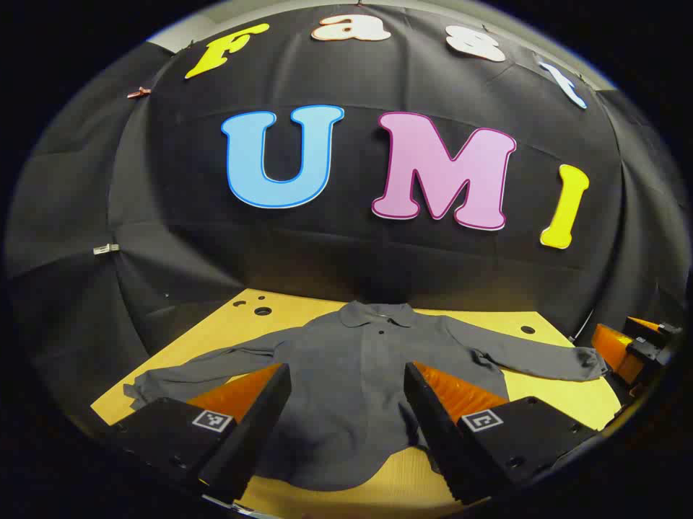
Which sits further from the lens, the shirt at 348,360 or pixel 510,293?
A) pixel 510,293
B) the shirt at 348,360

A

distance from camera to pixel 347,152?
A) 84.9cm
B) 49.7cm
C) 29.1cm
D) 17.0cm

B

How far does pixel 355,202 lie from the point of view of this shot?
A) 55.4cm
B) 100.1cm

A

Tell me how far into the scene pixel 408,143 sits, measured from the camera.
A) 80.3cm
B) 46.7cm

B

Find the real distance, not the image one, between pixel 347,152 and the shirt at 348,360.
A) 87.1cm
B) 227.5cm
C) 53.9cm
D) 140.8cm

C

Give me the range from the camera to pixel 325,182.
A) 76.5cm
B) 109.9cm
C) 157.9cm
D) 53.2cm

D

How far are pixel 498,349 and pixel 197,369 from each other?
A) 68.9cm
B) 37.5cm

A

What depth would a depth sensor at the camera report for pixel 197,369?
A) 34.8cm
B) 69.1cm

A

